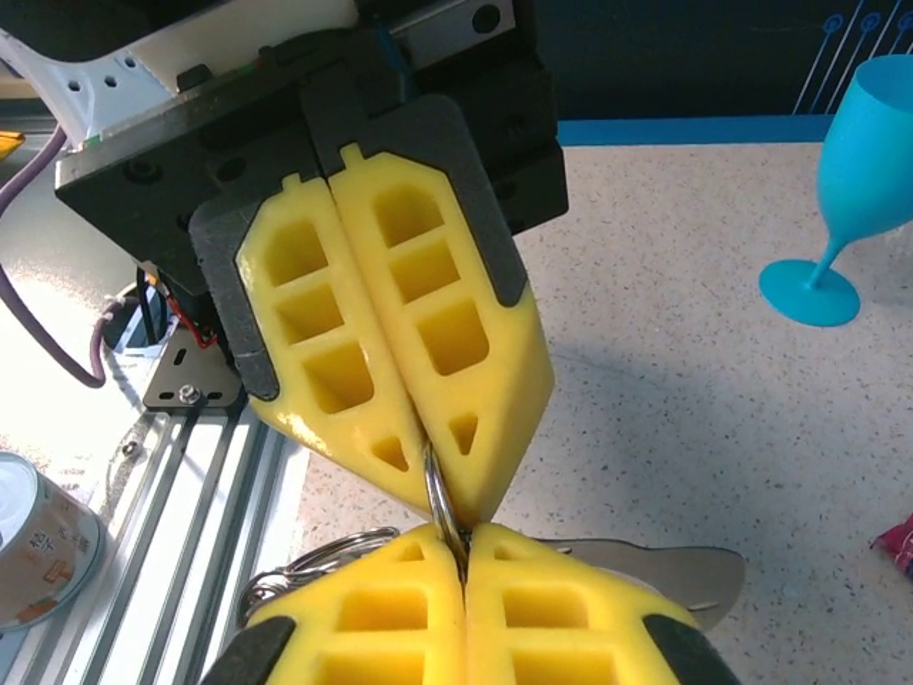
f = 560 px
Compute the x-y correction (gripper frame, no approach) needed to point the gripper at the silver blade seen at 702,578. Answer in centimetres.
Move the gripper 13.2 cm to the right and 17.5 cm down.
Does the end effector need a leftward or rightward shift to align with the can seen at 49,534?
My answer: left.
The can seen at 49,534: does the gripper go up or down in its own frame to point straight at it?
In the end effector's frame, the vertical direction toward the can seen at 49,534 is down.
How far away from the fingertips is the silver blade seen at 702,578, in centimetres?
26.5 cm, roughly.
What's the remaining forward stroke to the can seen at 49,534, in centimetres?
It's 14.4 cm.
